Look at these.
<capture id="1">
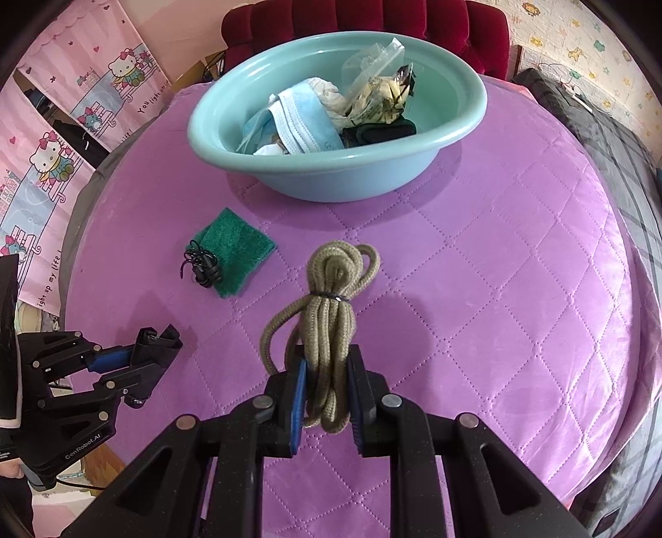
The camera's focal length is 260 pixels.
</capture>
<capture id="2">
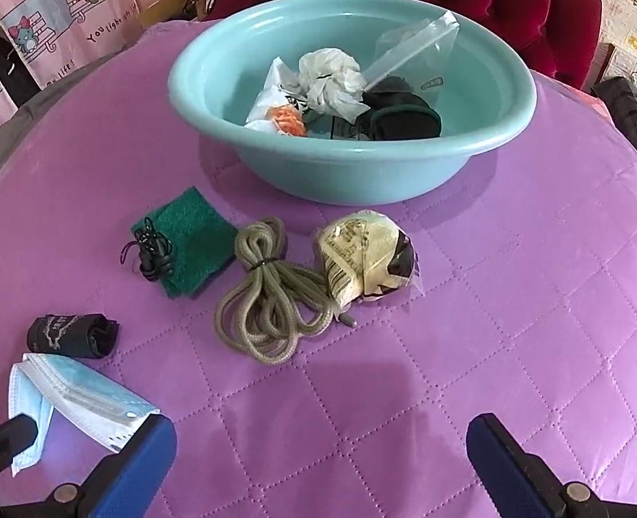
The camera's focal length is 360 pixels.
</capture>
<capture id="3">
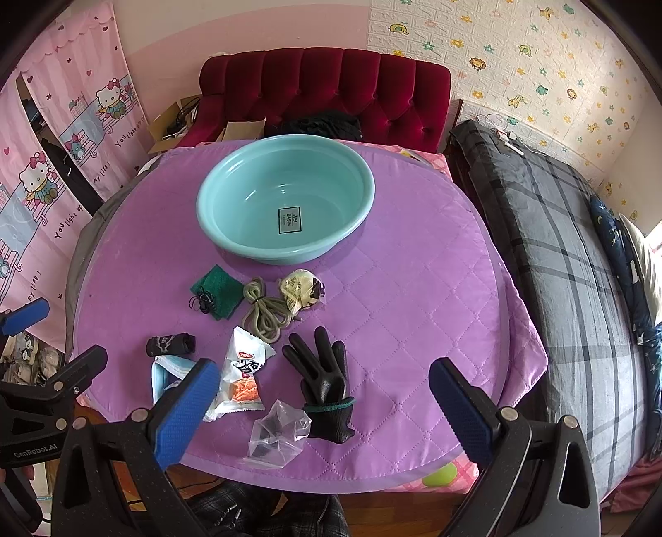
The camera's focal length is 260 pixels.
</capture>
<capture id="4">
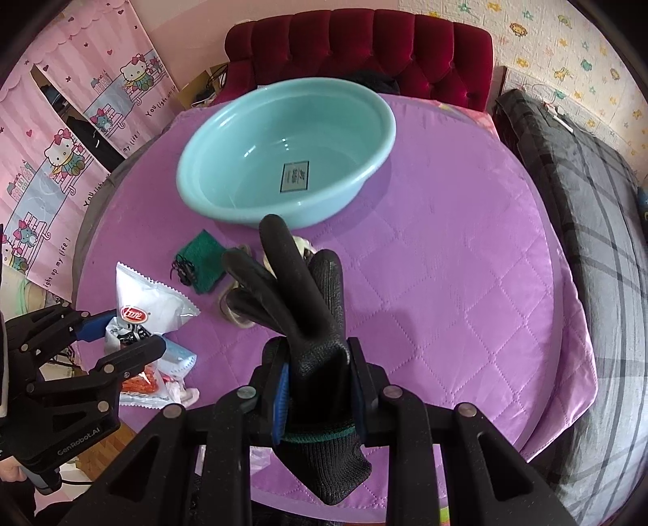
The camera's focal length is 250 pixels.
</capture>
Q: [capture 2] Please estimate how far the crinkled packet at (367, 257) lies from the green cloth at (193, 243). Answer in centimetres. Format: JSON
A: {"estimate_cm": 12.9}
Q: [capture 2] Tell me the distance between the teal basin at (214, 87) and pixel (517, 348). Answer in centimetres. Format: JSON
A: {"estimate_cm": 29.9}
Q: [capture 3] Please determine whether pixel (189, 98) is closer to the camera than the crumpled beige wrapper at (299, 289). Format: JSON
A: {"estimate": false}
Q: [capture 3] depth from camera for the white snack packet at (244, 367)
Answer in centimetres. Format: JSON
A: {"estimate_cm": 28.9}
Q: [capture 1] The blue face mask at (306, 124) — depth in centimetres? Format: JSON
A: {"estimate_cm": 19.1}
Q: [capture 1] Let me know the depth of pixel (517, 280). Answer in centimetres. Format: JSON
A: {"estimate_cm": 16.6}
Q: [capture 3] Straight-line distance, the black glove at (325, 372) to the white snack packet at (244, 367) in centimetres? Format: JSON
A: {"estimate_cm": 9.9}
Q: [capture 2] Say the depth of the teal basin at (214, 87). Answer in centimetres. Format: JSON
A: {"estimate_cm": 26.3}
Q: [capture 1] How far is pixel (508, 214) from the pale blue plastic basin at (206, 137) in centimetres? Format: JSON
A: {"estimate_cm": 27.1}
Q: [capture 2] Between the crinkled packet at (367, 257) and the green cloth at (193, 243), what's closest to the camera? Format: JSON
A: {"estimate": "crinkled packet"}
